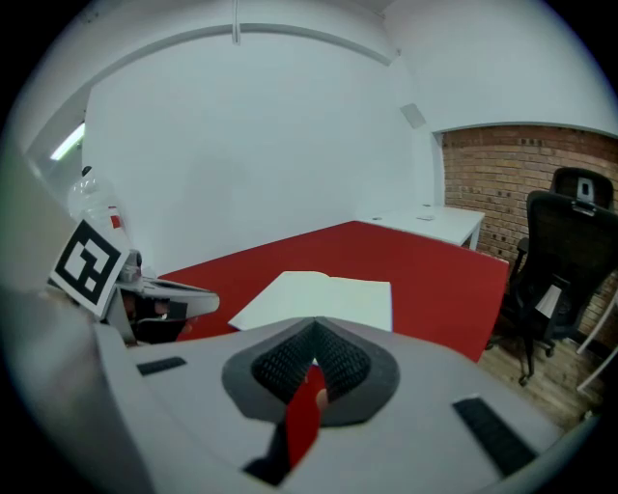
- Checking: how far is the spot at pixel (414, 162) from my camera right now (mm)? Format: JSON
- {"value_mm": 1041}
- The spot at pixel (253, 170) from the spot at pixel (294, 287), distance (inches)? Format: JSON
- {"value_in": 23.4}
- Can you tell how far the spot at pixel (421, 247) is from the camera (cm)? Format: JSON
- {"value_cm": 43.8}
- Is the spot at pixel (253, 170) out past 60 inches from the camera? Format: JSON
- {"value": false}
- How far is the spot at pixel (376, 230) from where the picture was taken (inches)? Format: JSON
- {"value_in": 26.9}
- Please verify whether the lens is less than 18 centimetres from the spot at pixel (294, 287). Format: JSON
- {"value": false}
